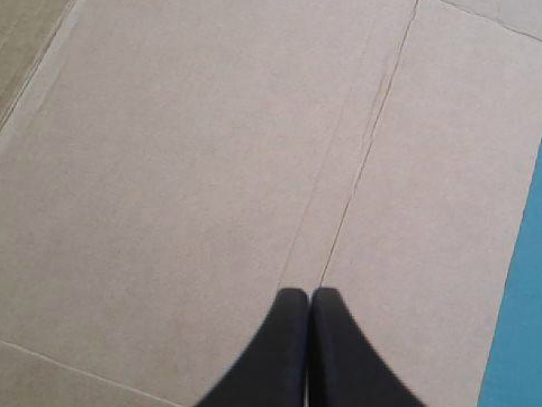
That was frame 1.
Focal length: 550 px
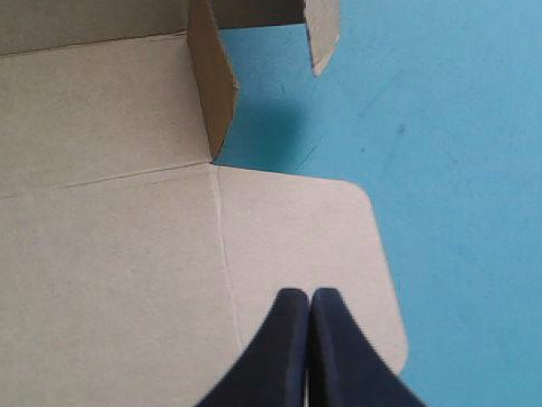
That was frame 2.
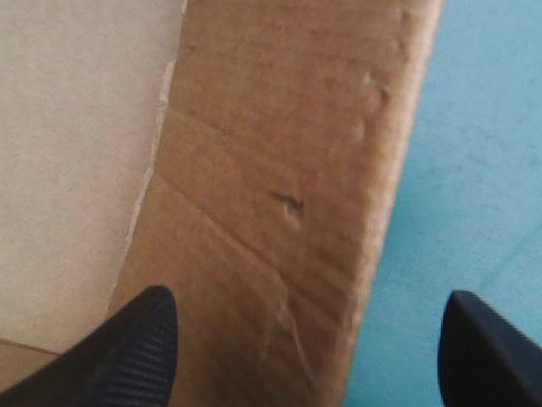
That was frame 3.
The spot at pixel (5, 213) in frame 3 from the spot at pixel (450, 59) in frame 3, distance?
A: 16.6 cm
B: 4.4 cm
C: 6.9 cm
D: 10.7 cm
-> A: 16.6 cm
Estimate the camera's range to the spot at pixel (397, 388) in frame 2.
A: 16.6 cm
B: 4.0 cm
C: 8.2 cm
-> C: 8.2 cm
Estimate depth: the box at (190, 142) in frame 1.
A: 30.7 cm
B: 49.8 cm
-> A: 30.7 cm
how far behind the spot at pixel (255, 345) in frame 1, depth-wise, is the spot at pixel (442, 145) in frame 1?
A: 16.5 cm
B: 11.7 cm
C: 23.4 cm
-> C: 23.4 cm
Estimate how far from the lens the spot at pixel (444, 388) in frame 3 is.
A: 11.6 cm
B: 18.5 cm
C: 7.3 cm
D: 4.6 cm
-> A: 11.6 cm
